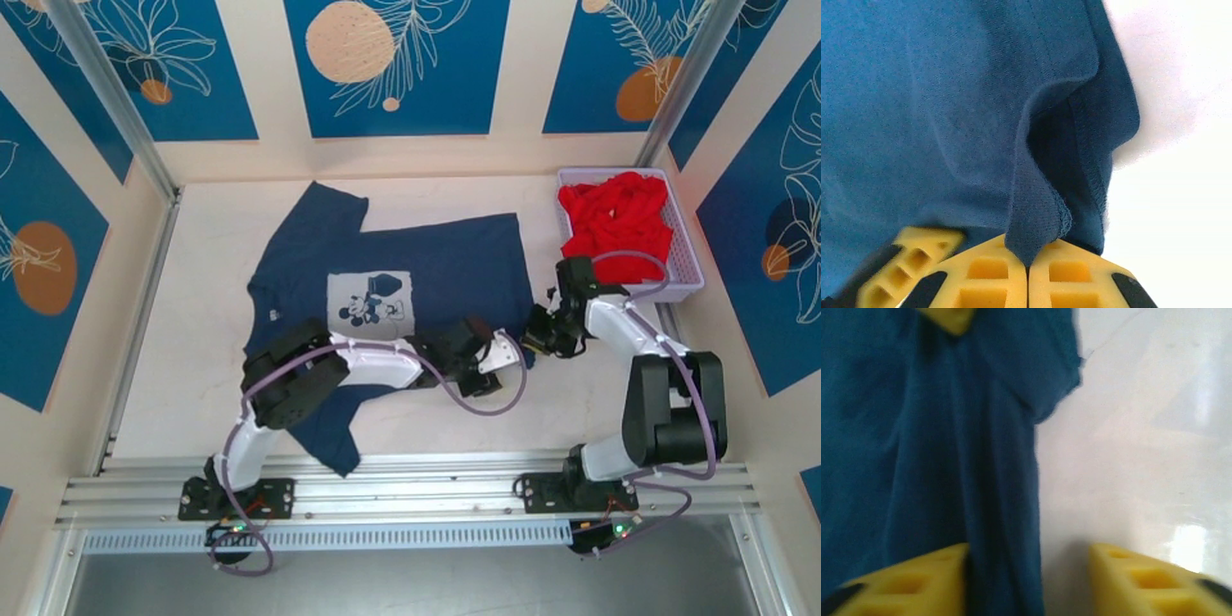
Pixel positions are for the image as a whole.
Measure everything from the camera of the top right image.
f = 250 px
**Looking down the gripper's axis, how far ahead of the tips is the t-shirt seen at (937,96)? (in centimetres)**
5.3 centimetres.

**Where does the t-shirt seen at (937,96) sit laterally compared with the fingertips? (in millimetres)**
Left by 45 millimetres.

